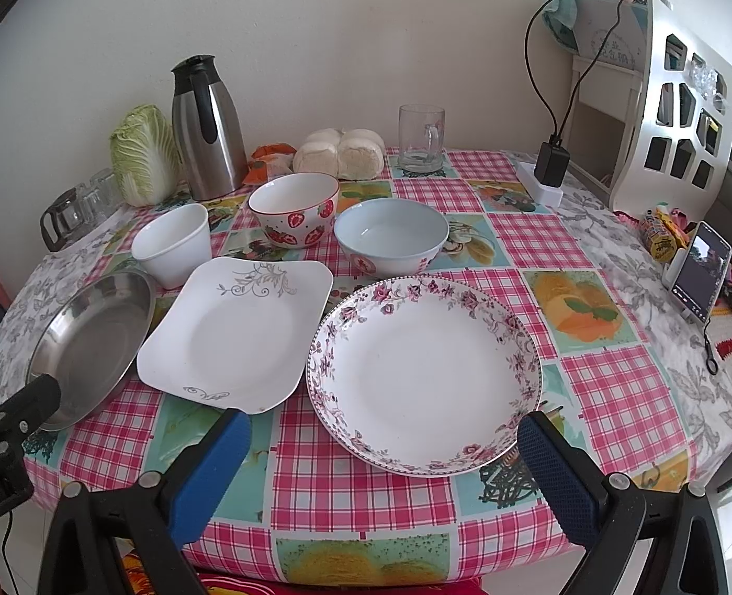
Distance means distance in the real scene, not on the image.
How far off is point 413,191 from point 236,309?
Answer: 12.3 inches
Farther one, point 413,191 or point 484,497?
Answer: point 413,191
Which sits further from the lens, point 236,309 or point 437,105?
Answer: point 437,105
